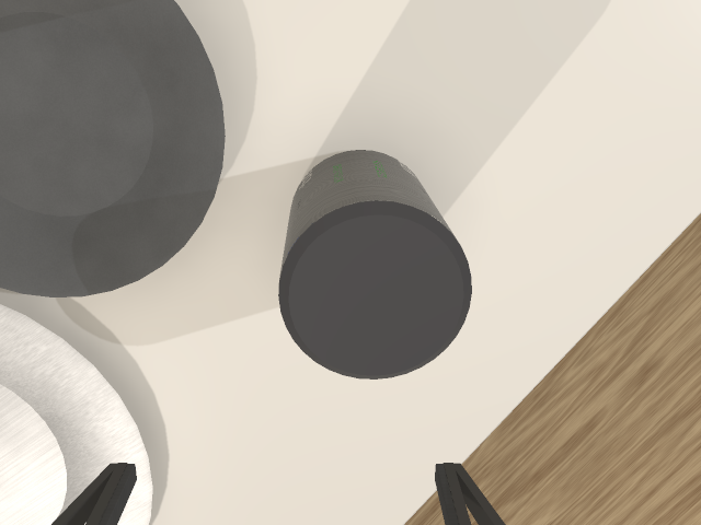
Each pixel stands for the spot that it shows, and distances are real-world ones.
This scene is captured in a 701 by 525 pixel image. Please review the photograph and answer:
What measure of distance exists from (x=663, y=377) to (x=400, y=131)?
0.63 metres

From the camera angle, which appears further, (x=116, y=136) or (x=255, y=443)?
(x=255, y=443)

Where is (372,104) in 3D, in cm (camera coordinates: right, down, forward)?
(1.1, -8.0, 32.3)

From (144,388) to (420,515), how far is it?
2.662ft

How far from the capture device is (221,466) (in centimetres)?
39.5

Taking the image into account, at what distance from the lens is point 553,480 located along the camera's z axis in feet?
2.81

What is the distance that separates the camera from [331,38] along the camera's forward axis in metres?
0.31

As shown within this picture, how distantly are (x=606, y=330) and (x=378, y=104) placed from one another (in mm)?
739

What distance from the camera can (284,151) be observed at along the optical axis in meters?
0.33

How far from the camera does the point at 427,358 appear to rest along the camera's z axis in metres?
0.25

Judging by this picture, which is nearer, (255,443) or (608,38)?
(608,38)

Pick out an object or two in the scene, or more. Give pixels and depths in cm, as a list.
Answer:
- plate (46, 137): 31.7 cm
- can (370, 269): 23.6 cm

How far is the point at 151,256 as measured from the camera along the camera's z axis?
32.4 centimetres

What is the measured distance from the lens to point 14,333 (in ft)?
1.13

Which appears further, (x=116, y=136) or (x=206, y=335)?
(x=206, y=335)

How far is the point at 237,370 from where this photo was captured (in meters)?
0.37

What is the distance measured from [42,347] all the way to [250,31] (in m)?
0.20

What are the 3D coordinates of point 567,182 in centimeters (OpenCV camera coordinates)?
(11.6, -4.3, 34.2)
